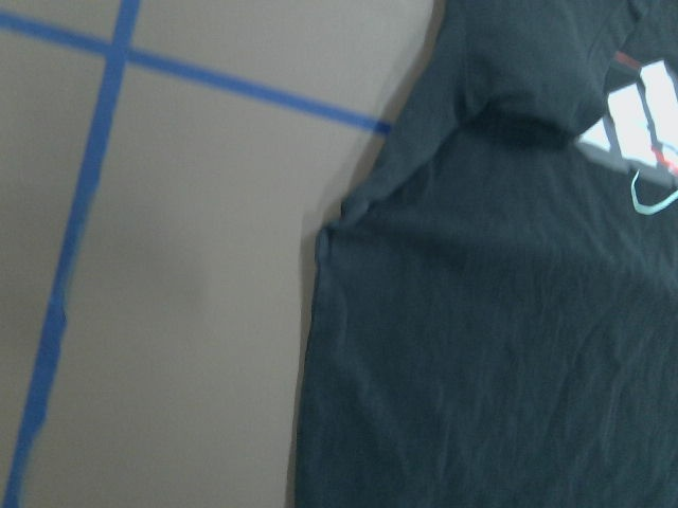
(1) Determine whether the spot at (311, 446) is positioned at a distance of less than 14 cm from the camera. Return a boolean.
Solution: False
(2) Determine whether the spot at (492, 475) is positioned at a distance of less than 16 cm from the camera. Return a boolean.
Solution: False
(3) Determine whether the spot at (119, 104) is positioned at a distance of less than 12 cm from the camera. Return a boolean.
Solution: False
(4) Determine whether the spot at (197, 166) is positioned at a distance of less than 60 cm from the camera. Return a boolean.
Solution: True
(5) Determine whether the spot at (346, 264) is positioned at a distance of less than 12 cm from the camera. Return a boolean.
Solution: False
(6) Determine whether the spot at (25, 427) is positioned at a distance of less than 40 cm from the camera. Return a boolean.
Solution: True
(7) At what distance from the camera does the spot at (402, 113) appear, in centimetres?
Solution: It's about 31.1 cm away.
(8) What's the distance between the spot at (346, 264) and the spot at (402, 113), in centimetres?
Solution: Around 10.3 cm.
